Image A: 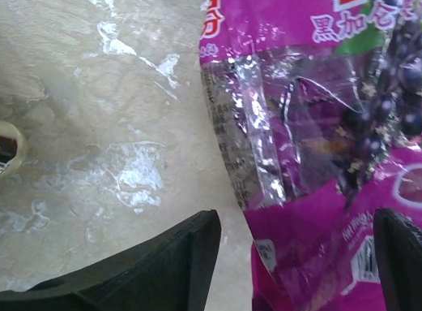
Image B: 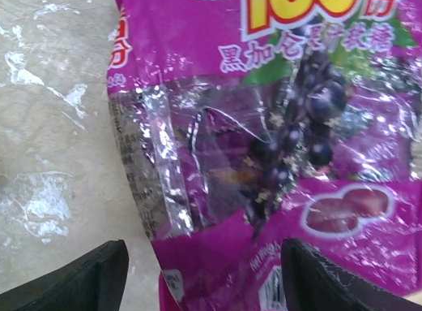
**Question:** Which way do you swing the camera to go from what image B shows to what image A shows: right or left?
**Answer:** Left

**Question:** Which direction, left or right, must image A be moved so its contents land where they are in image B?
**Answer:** Left

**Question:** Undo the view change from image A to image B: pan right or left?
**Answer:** Left

